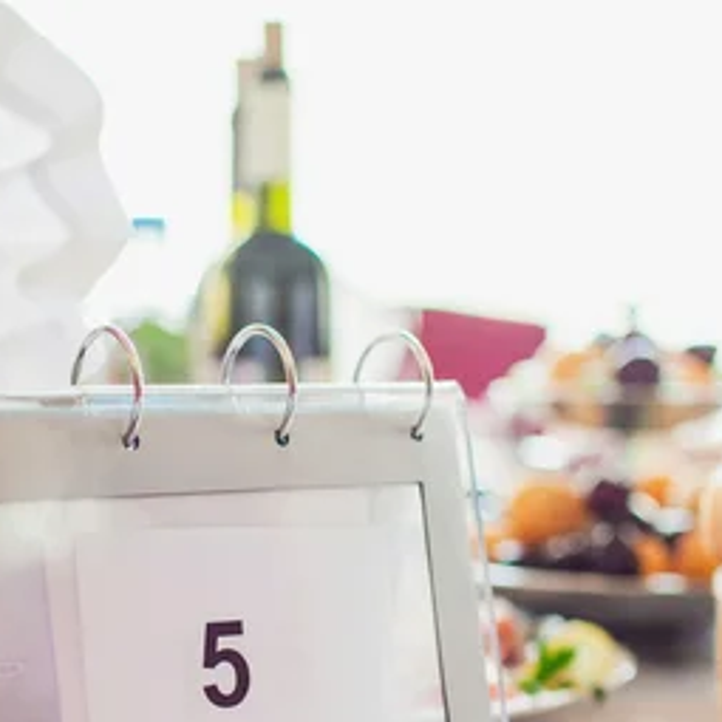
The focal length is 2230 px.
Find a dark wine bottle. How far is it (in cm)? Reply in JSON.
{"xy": [270, 244], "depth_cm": 130.4}
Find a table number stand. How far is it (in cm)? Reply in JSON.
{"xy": [103, 686], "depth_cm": 72.6}
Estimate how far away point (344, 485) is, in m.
0.774
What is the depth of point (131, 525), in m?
0.738
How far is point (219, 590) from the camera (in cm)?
75.0
